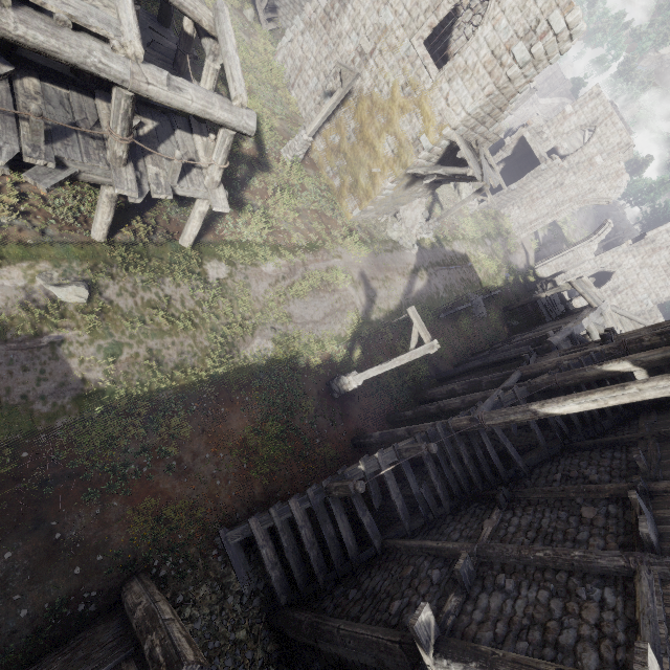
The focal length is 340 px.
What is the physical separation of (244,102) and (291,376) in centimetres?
836

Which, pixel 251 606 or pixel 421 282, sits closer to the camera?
pixel 251 606

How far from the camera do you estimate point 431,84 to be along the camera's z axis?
14148mm

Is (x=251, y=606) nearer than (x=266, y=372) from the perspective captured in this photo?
Yes

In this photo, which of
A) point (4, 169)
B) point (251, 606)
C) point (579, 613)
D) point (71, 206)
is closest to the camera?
point (579, 613)

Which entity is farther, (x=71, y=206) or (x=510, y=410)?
(x=71, y=206)

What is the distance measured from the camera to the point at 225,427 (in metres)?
10.1

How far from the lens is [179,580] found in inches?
307

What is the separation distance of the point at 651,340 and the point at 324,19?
20.9 meters

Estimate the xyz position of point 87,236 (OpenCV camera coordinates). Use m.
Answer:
(-7.19, -2.87, 9.73)

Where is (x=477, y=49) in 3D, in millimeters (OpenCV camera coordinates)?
(5492, -10964, 12875)

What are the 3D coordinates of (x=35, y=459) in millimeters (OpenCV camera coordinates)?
(-6446, 2666, 7199)

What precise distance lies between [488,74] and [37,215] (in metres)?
16.0

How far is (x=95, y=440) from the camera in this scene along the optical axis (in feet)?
26.2

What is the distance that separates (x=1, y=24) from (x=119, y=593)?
416 inches

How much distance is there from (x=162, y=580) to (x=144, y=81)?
1081 centimetres

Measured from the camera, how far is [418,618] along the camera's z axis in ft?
17.9

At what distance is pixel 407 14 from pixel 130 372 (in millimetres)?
17460

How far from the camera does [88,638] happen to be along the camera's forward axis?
602 cm

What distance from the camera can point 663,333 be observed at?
994 cm

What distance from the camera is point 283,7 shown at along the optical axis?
22.2 metres

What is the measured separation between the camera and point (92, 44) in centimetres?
616

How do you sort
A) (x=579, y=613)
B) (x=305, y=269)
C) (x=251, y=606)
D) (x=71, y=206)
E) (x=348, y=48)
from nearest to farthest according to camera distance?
(x=579, y=613) → (x=251, y=606) → (x=71, y=206) → (x=305, y=269) → (x=348, y=48)
